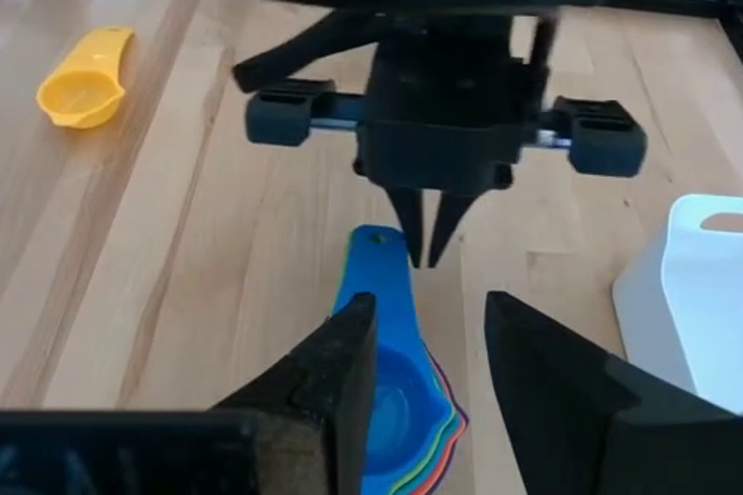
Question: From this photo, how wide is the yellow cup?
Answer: Around 2.0 inches, I'd say.

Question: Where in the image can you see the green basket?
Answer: I can't tell, because I don't see any green basket.

